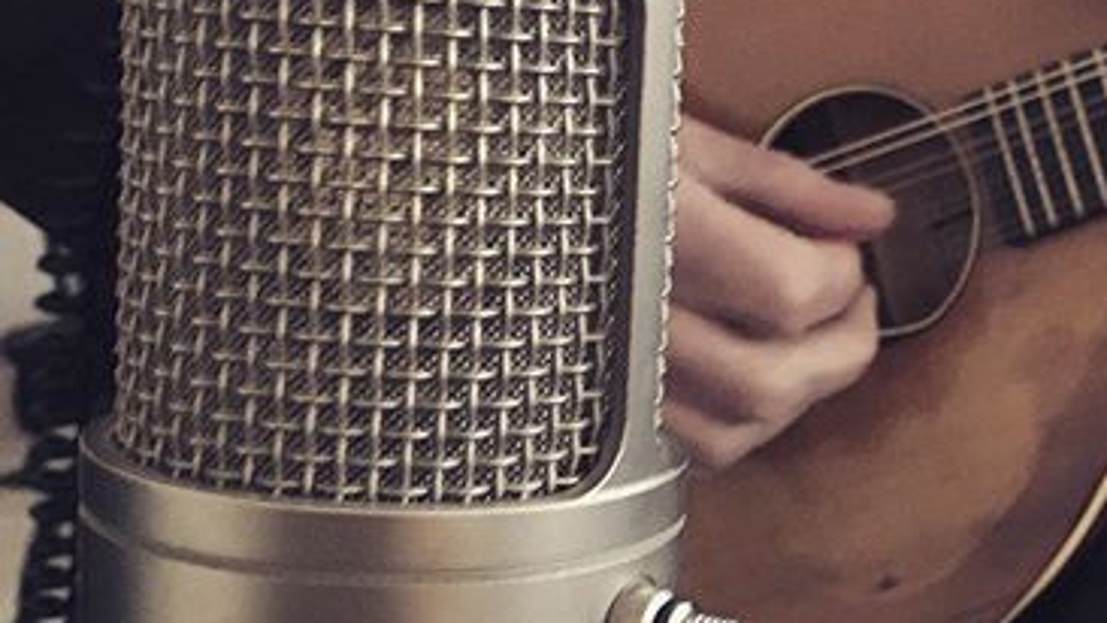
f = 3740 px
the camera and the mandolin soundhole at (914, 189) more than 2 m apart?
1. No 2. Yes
1
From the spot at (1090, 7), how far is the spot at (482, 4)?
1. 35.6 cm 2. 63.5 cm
1
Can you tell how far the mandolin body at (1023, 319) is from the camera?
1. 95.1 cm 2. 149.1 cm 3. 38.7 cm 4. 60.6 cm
1
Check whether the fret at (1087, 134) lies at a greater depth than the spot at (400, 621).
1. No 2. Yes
2
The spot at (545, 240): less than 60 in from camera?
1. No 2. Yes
2
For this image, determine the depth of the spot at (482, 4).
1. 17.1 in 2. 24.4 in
2
